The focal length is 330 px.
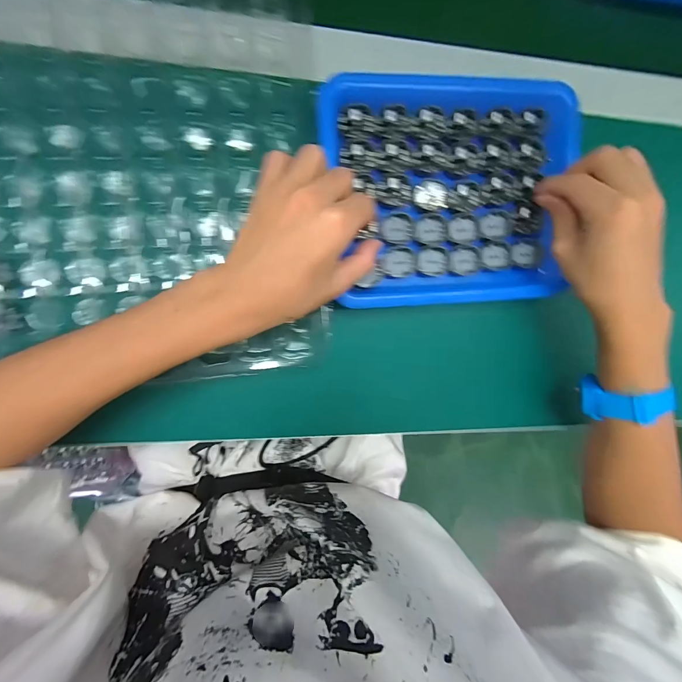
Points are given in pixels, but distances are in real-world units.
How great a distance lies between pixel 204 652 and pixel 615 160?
1.358ft

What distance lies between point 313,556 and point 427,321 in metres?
0.235

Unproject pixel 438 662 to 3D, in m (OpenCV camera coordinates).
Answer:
(0.053, 0.175, 0.179)

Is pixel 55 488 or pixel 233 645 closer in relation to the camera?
pixel 233 645

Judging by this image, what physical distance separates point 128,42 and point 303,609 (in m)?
0.416

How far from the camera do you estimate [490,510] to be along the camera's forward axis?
1.138 m

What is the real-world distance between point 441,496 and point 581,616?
36.09 inches

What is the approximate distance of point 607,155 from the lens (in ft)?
0.774

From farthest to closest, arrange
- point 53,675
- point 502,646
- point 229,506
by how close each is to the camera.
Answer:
1. point 229,506
2. point 502,646
3. point 53,675

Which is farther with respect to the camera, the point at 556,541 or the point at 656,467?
the point at 556,541

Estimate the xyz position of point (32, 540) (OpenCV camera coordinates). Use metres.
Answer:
(-0.209, 0.135, 0.221)

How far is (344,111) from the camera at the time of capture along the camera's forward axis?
254 millimetres

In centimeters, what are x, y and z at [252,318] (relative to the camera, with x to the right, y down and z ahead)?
(-5.5, -1.4, 20.2)

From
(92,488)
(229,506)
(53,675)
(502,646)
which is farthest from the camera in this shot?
(92,488)

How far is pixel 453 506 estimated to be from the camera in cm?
107.5

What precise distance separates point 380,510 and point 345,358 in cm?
14.4

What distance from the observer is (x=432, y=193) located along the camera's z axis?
27.1 cm

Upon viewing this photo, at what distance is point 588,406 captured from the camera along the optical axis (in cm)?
27.5

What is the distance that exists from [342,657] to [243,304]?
0.756 feet

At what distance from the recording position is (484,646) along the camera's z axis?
197 millimetres

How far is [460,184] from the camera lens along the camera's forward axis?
276mm

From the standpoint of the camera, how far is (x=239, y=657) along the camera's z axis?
7.34 inches

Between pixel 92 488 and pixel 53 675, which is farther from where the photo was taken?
pixel 92 488
